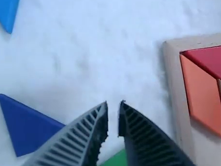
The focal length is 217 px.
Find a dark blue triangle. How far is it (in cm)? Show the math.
Pixel: (26, 124)
Edge pixels: (13, 147), (32, 108)
Apparent size = sqrt((32 - 13)**2 + (147 - 108)**2) = 43 px
Real size ~ 3.0 cm
Depth = focal length * real size / apparent size = 217 * 3.0 / 43 = 15.1 cm
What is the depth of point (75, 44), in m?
0.171
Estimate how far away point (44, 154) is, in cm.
8.6
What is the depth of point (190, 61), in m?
0.172
